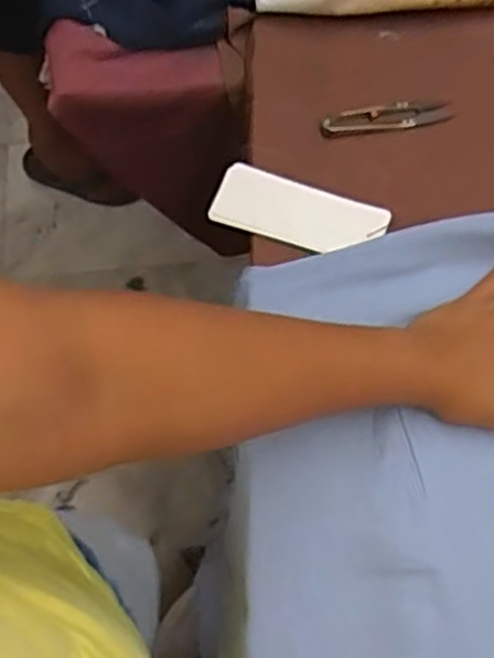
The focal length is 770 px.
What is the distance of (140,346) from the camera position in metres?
0.33

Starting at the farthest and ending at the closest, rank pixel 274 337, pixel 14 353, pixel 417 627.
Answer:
pixel 417 627, pixel 274 337, pixel 14 353

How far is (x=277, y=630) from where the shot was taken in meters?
0.44

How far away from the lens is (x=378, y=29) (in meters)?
0.60

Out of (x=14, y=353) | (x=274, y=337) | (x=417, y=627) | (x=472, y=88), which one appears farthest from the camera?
(x=472, y=88)

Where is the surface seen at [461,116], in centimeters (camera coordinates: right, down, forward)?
(16.5, -16.3, 57.3)

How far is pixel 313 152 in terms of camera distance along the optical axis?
57.5cm

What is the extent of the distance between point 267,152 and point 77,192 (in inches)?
44.30

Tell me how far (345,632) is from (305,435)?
113 millimetres

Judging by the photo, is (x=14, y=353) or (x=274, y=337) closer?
(x=14, y=353)

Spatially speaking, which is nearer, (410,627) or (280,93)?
(410,627)

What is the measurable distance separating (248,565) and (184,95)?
0.37 metres

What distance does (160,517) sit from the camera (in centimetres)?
127.3

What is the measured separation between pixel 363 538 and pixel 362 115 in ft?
1.01

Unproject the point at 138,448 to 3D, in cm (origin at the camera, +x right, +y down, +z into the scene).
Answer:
(-4.9, 5.4, 35.3)

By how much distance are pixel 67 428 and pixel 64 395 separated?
0.02 metres

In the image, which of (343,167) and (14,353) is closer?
(14,353)

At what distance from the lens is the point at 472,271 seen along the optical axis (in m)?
0.52

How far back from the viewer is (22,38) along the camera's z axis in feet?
4.03

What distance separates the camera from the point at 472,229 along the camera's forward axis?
0.51 meters

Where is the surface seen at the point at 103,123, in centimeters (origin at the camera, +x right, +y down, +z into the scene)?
(-12.3, -17.7, 66.5)

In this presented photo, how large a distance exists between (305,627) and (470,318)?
0.21 metres

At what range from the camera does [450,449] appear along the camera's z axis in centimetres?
47.3
